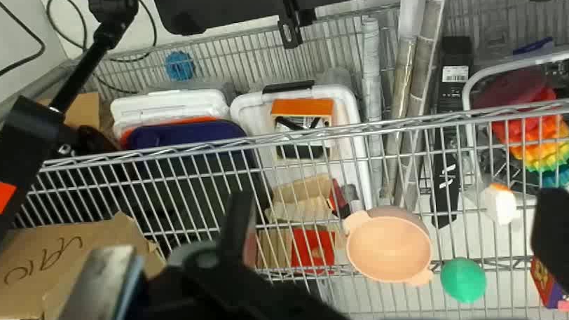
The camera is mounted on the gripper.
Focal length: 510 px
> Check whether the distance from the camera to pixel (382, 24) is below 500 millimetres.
No
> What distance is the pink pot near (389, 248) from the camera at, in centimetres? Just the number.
71.4
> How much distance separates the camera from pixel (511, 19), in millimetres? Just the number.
1152
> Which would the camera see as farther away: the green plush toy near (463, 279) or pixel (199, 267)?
green plush toy near (463, 279)
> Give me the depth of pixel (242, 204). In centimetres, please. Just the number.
14.9
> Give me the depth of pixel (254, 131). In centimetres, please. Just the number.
121.3
